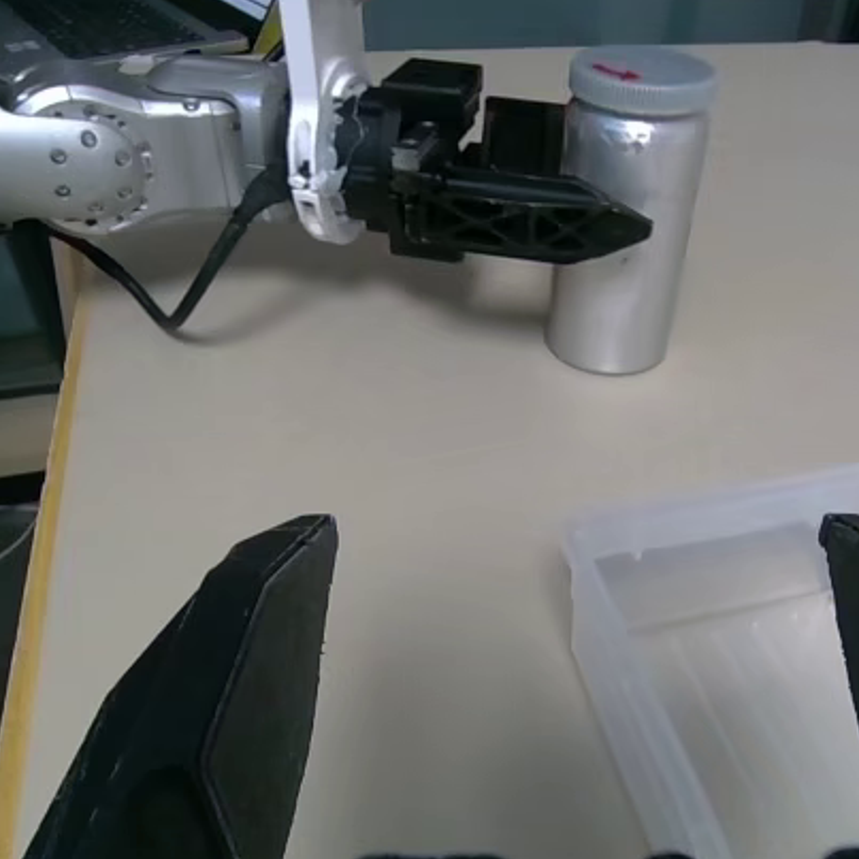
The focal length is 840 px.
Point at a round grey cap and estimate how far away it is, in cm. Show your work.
Position in the image: (625, 79)
Endpoints: (570, 80), (715, 80)
Size in pixels = 715 - 570 = 145 px
Actual size ≈ 4.8 cm
Distance = focal length · actual size / size in pixels = 840 · 4.8 / 145 = 27.8 cm
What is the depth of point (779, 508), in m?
0.235
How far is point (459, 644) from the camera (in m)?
0.219
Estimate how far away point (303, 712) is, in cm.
10.0
